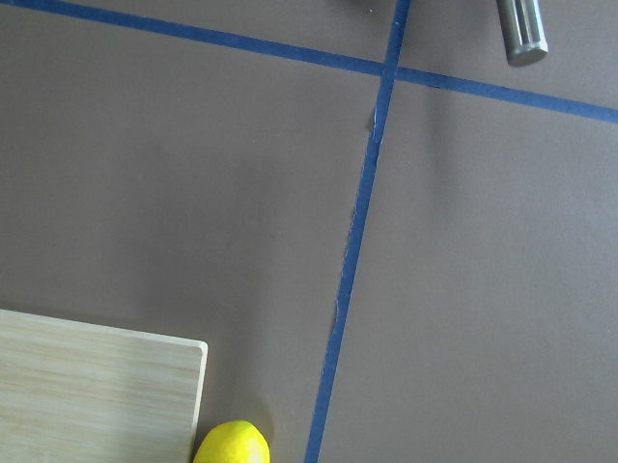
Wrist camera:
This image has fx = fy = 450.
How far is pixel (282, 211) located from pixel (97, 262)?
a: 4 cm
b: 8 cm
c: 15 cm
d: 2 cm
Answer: c
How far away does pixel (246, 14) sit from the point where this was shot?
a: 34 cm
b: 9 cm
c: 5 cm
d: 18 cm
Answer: a
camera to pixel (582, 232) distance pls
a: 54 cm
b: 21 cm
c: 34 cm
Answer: c
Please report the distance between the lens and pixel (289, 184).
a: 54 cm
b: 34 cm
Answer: b
